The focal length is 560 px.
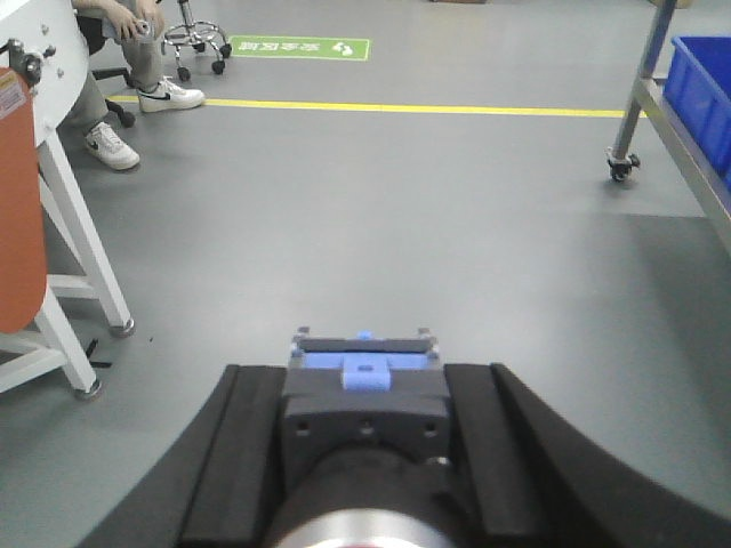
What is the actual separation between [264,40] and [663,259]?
2.304 metres

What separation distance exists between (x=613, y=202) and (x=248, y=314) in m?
1.290

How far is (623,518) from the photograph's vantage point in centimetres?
6.7

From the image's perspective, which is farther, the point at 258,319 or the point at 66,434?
the point at 258,319

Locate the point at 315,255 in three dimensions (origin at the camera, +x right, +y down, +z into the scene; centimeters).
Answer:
(-15.2, 0.3, 177.6)

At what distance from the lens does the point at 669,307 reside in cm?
159.0

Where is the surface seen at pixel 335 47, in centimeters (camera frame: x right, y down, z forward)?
(-15.2, -109.5, 299.9)

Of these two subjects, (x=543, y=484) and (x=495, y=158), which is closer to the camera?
(x=543, y=484)

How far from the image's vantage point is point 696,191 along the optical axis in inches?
55.26

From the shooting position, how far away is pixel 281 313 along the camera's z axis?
1595 millimetres

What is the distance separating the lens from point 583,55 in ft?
9.484

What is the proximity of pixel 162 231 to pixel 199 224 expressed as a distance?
117 mm

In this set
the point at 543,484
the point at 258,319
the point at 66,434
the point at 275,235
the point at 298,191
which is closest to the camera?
the point at 543,484

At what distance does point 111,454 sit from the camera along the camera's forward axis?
1.283 meters

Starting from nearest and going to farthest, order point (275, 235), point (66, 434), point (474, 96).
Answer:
point (66, 434)
point (275, 235)
point (474, 96)

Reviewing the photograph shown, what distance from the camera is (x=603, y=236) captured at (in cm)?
182.5

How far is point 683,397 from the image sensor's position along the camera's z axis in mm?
1371

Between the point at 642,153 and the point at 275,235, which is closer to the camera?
the point at 275,235

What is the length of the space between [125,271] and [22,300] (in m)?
0.732

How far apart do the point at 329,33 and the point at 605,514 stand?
3.321m

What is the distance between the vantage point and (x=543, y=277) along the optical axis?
1687 millimetres

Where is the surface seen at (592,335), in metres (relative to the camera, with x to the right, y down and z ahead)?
(0.611, 0.218, 1.521)

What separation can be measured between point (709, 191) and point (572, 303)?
45.1cm
